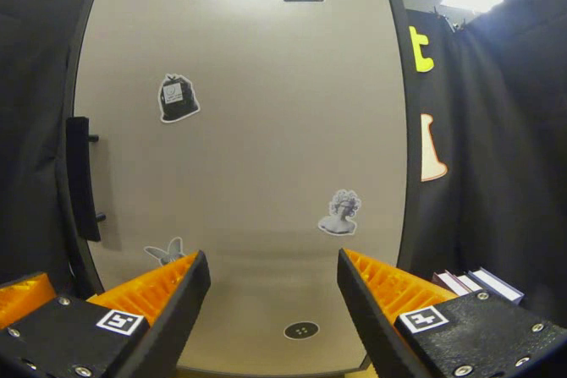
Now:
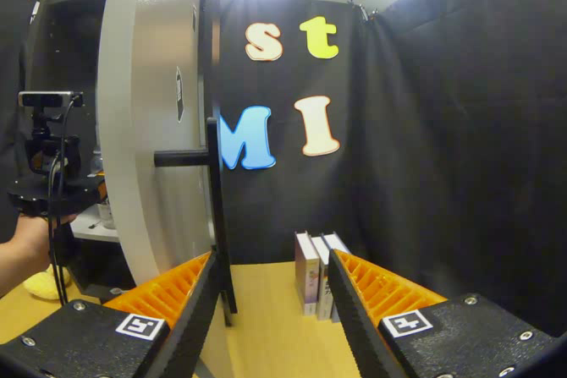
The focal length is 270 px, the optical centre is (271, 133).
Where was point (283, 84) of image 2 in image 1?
hidden
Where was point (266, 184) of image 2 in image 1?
hidden
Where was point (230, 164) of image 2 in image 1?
hidden
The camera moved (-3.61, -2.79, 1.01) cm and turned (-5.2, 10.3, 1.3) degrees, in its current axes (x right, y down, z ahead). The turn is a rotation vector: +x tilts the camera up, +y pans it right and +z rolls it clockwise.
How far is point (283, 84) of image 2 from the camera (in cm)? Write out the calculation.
Match in image 1: hidden, so can't triangulate
Estimated depth ~ 117.0 cm
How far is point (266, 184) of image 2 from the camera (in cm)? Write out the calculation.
Match in image 1: hidden, so can't triangulate
Estimated depth ~ 104.2 cm
